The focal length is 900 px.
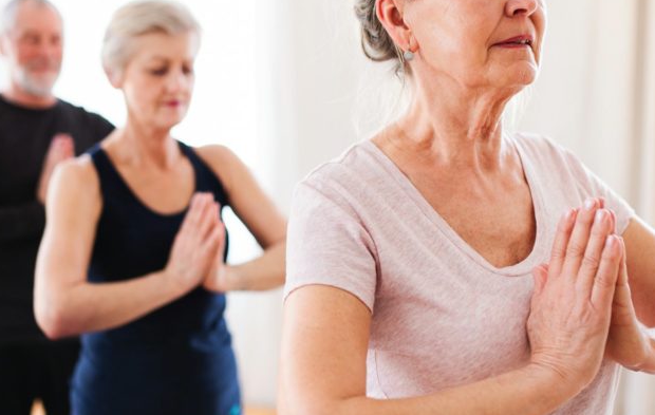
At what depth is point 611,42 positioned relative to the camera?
12.6ft

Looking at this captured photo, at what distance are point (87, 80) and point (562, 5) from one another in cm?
241

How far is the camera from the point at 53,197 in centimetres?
173

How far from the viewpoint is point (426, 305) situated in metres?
1.04

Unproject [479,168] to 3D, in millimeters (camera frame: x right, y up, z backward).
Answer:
(199, 52, -1190)

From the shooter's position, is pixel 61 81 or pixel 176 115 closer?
pixel 176 115

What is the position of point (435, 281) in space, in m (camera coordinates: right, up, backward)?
(0.12, -0.09, -1.04)

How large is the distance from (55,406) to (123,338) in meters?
0.79

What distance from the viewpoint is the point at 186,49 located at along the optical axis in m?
1.89

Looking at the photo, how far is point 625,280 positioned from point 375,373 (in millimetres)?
311

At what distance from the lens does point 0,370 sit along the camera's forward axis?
2.34m

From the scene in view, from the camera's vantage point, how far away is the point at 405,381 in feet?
3.49

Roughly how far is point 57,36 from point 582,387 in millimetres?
1990

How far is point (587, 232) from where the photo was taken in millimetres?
996

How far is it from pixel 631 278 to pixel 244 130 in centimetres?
333

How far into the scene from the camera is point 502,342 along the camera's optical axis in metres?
1.04

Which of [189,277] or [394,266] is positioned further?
[189,277]

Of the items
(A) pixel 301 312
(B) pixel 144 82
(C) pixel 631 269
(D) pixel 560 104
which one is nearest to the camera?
(A) pixel 301 312

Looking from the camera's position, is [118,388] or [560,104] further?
[560,104]

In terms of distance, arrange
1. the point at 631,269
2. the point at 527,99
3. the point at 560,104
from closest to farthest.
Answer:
1. the point at 631,269
2. the point at 527,99
3. the point at 560,104

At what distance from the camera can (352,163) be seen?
111cm

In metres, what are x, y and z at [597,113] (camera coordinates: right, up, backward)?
(1.16, 0.40, -3.88)

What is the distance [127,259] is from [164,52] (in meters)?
0.44
